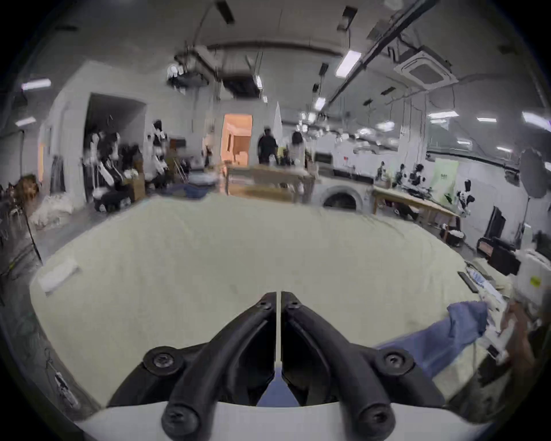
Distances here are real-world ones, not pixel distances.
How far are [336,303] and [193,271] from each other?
337 millimetres

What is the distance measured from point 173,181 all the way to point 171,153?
1473 mm

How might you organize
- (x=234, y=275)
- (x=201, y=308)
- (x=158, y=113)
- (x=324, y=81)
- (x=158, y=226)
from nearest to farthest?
(x=201, y=308) < (x=234, y=275) < (x=158, y=226) < (x=158, y=113) < (x=324, y=81)

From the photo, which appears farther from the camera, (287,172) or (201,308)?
(287,172)

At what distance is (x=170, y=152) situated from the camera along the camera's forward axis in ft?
12.74

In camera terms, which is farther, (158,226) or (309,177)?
(309,177)

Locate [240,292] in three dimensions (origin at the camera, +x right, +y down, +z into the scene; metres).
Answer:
(-0.074, 0.149, 0.318)

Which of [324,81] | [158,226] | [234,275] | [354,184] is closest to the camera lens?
[234,275]

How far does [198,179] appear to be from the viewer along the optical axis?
3.39 metres

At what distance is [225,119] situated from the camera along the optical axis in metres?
5.50

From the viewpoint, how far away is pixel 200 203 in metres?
0.79

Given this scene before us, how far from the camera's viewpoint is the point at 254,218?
0.71 meters

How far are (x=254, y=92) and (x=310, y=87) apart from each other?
395.3 centimetres

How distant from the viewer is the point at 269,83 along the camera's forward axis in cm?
644.4

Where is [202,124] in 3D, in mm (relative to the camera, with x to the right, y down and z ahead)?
(-2586, -3423, 4778)

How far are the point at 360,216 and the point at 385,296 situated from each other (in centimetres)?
72.3

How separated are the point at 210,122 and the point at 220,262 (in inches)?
253.80

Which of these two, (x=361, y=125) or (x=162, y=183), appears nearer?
(x=162, y=183)

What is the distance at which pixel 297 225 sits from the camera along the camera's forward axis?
0.70 m

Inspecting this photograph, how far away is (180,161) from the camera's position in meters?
3.72

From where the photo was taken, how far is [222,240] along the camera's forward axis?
1.637 feet

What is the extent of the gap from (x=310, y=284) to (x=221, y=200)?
69.9 centimetres

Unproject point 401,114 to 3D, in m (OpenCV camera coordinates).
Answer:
(5.544, -4.712, 4.740)
